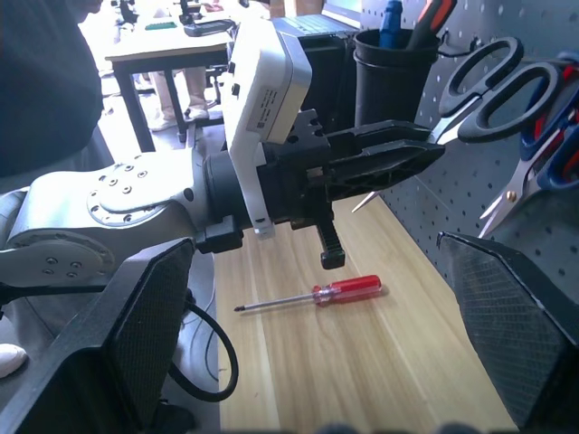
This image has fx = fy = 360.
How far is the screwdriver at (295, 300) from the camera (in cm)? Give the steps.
Actual size ≈ 17.6 cm
Edge pixels: (242, 311), (381, 283)
Apparent size = √((381 − 242)² + (311 − 283)²) = 142 px
Depth = focal length × actual size ÷ apparent size = 360 × 17.6 ÷ 142 = 44.6 cm
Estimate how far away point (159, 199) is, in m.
0.188
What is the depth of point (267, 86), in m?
0.140
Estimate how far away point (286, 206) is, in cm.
20.4
